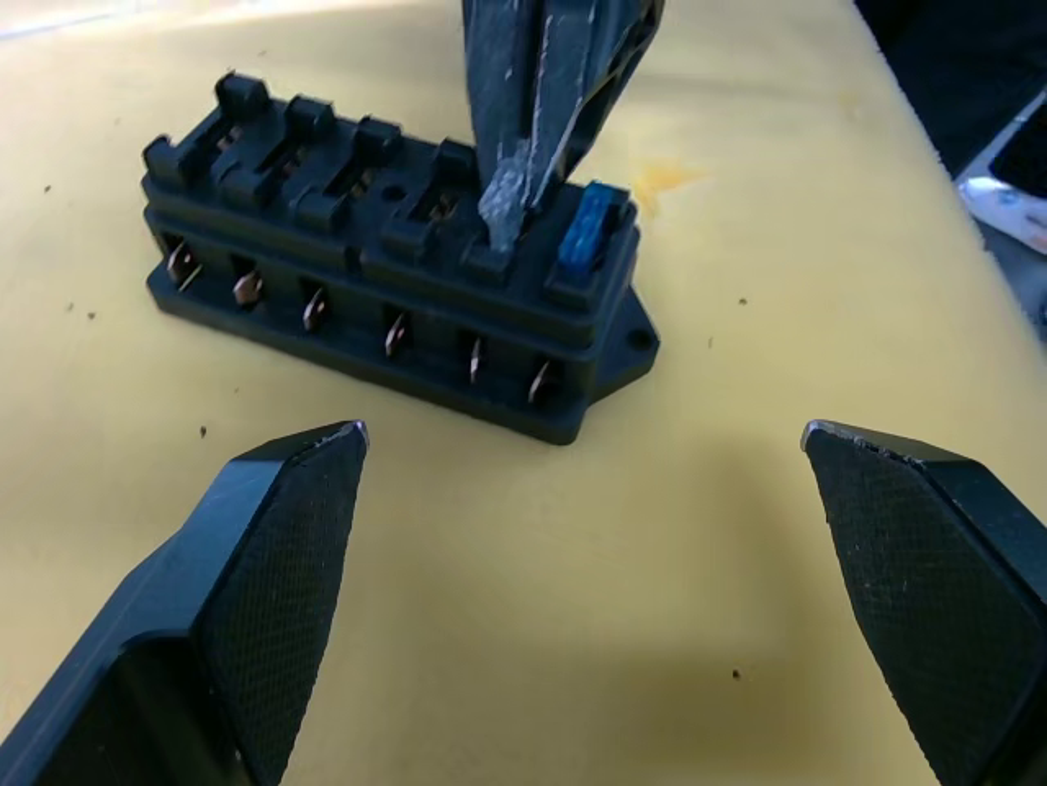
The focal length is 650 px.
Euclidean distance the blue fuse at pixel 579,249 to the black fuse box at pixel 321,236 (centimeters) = 5
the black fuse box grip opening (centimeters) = 5
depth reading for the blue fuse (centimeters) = 11
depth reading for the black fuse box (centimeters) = 12
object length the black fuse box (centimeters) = 11
